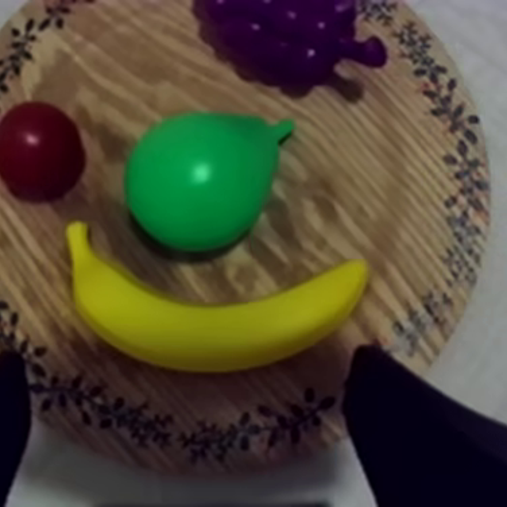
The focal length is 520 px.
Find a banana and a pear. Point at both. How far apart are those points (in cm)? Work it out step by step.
Banana: at (188, 337), depth ≈ 24.5 cm
Pear: at (204, 159), depth ≈ 22.3 cm
Gap across the image ≈ 8.0 cm
Depth gap = 24.5 - 22.3 = 2.2 cm
Distance = sqrt(gap across the image^2 + depth gap^2) = sqrt(8.0^2 + 2.2^2) = 8.3 cm
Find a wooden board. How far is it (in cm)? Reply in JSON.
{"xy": [379, 201], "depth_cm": 27.2}
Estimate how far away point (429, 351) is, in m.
0.25
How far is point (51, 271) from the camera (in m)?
0.29
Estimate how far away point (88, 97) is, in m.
0.30
